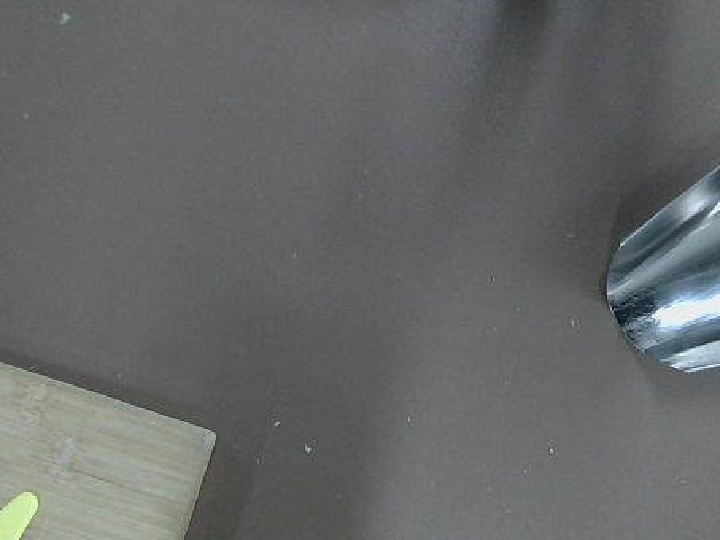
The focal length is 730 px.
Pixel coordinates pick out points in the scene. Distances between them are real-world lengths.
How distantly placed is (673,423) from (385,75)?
0.22 m

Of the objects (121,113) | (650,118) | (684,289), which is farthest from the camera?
(121,113)

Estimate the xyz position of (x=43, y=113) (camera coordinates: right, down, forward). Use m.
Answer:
(-0.158, -0.078, 0.386)

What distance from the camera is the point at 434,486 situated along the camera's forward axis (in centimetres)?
35.2

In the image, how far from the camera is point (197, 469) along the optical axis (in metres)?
0.35

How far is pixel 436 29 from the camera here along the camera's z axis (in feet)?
1.21

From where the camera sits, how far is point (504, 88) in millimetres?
364

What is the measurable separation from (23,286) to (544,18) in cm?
29.2

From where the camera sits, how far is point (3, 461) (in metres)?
0.35

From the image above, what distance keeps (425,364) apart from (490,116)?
127 mm

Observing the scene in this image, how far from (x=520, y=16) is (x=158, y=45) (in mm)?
182

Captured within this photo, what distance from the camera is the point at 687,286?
332 millimetres

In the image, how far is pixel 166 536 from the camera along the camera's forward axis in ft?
1.14

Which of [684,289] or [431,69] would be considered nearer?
[684,289]

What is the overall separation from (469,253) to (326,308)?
0.08m

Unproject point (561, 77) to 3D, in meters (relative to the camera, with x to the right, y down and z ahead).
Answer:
(0.100, -0.096, 0.362)

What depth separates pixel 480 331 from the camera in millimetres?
356

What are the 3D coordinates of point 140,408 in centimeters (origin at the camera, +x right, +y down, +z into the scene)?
(-10.3, 6.6, 35.6)

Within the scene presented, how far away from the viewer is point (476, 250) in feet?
1.18

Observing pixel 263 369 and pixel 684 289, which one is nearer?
pixel 684 289

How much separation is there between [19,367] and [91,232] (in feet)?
0.24

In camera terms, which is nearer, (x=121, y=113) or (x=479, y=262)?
(x=479, y=262)

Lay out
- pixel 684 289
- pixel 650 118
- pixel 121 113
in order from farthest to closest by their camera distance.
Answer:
1. pixel 121 113
2. pixel 650 118
3. pixel 684 289
